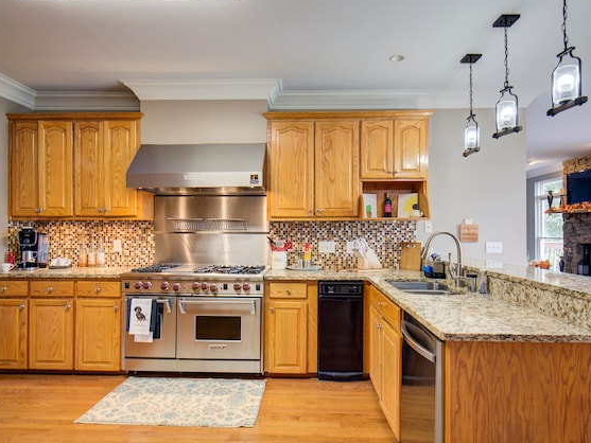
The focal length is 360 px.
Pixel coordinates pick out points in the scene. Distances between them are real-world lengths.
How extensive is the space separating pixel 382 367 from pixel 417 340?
74 centimetres

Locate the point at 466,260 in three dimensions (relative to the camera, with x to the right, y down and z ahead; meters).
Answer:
(1.41, 0.32, 2.94)

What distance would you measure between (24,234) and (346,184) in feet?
10.0

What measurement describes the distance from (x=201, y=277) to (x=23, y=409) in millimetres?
1506

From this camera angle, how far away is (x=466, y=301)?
2.02 m

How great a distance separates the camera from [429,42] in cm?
258

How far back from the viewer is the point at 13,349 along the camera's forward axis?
313 centimetres

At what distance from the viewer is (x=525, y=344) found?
1.42 meters

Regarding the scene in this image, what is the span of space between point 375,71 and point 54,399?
3650mm

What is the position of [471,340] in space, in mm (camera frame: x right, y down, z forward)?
(697, 472, 1411)

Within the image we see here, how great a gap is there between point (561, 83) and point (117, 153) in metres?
3.42

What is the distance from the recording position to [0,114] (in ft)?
11.0

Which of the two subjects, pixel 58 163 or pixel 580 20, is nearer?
pixel 580 20

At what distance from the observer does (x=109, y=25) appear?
2417mm

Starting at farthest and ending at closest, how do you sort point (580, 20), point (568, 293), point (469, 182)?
point (469, 182), point (580, 20), point (568, 293)

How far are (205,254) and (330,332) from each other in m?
1.51

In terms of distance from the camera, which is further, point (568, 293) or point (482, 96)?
point (482, 96)

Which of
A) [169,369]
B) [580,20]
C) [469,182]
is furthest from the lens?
[469,182]

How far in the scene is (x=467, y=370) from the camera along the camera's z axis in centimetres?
143

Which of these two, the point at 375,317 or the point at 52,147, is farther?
the point at 52,147

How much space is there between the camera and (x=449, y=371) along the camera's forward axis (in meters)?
1.43

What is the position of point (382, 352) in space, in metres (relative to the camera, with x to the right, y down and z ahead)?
(0.58, 0.87, 2.38)

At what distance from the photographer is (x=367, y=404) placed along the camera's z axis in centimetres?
264
